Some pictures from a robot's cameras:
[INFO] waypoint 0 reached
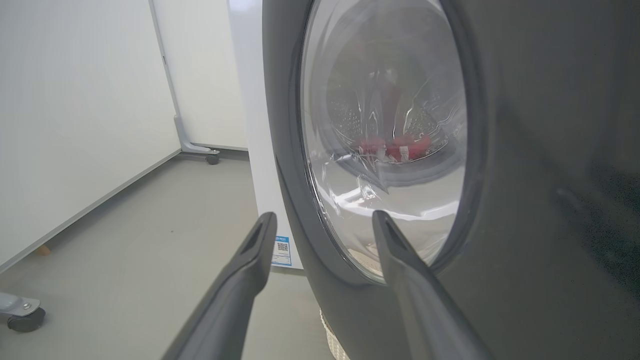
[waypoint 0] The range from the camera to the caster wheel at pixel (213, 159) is 1158 mm.
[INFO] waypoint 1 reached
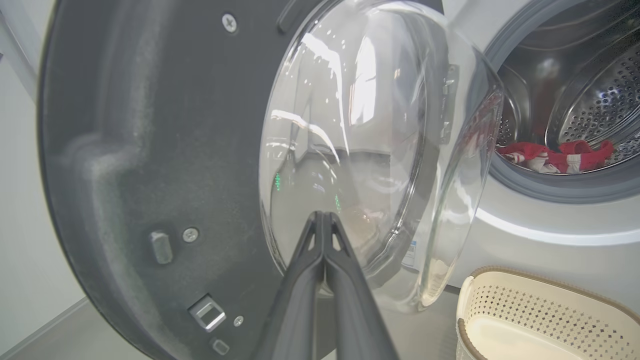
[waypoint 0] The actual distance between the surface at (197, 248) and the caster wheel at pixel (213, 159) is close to 549 mm.
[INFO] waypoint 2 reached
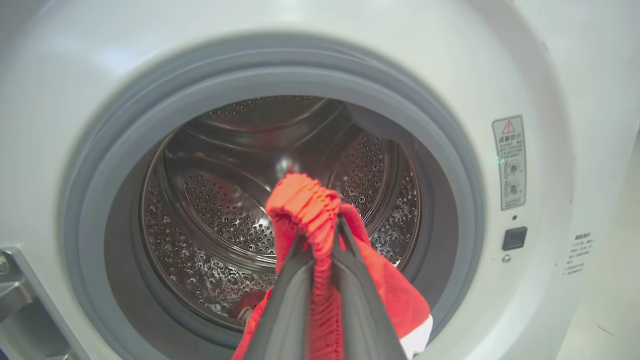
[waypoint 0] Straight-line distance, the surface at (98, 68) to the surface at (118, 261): 605 mm.
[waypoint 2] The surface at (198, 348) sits 226 mm from the camera.
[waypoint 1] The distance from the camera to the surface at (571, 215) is 388 mm.
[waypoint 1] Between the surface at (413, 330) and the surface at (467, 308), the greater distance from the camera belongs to the surface at (413, 330).
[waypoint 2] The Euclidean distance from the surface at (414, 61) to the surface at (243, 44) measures 95 mm.
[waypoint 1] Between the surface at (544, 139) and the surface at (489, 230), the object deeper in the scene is the surface at (544, 139).
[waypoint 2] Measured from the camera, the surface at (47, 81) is 120 mm away.
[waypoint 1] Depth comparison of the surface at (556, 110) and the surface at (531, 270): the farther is the surface at (556, 110).
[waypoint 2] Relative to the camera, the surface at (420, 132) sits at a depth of 157 mm.
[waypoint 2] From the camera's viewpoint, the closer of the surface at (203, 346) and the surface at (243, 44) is the surface at (243, 44).
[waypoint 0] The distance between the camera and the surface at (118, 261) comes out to 668 mm.
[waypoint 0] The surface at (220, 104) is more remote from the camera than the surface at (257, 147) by 569 mm.
